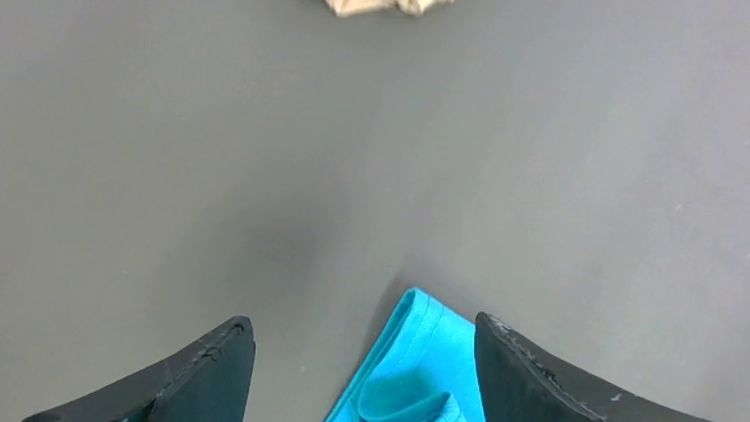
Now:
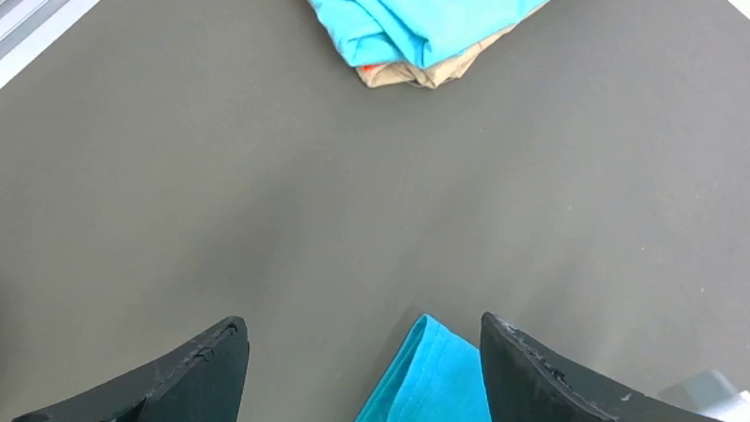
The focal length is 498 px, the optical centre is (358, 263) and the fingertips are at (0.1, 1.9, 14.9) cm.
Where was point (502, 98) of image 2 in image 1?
[506, 23]
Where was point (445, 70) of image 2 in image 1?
out of view
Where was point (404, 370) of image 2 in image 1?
[389, 348]
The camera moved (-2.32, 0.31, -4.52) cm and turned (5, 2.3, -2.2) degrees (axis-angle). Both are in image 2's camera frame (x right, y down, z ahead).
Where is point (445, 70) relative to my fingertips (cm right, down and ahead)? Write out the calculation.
In image 1: out of view, so can't triangulate
Depth by eye: about 32.3 cm
Right of the camera = (x - centre x) * depth / focal length = (445 - 358) * 32.3 / 498 = 5.6 cm
Down from the camera = (y - centre y) * depth / focal length = (70 - 263) * 32.3 / 498 = -12.5 cm
Offset = (right, down, depth) - fingertips = (5.6, -12.5, 32.3) - (0.1, 1.9, 14.9) = (5.5, -14.4, 17.4) cm
Is that point where the fingertips would close? no
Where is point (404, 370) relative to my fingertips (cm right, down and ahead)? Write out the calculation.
In image 1: (389, 348)
Lens distortion: small
With the camera's turn undone = (389, 348) rotated by (-5, -2.3, 2.2) degrees = (365, 394)
Parallax in x = 365 - 404 = -39 px
Pixels from centre = 365 - 358 = 7 px
Depth = (focal length * move right - pixels from centre * move ahead) / parallax = (498 * (-2.32) - 7 * (-4.52)) / (-39) = (-1155.36 - (-31.64)) / (-39) = -1123.72 / (-39) = 28.8 cm
Right of the camera = (x - centre x) * depth / focal length = (404 - 358) * 28.8 / 498 = 2.7 cm
Down from the camera = (y - centre y) * depth / focal length = (370 - 263) * 28.8 / 498 = 6.2 cm
Offset = (right, down, depth) - fingertips = (2.7, 6.2, 28.8) - (0.1, 1.9, 14.9) = (2.6, 4.3, 13.9) cm
Is that point where the fingertips would close? no
